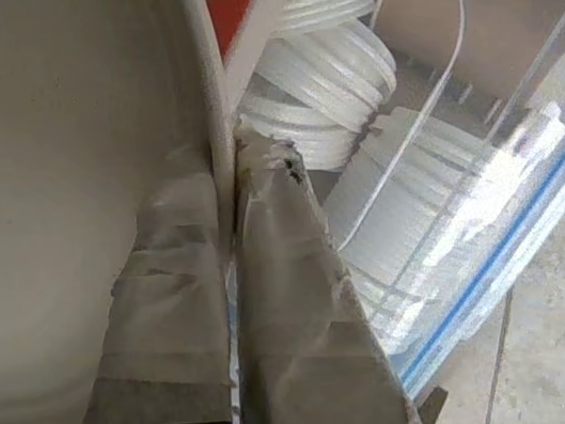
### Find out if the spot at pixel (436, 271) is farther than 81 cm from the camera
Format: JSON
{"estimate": false}

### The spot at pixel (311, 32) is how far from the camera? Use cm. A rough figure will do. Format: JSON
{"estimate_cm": 34}

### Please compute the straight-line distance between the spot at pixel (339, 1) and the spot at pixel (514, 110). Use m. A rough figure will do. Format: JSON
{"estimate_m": 0.10}

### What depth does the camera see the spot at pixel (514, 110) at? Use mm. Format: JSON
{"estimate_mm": 301}

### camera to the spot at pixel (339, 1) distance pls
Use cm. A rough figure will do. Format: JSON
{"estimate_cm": 34}

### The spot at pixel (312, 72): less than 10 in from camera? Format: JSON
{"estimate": false}

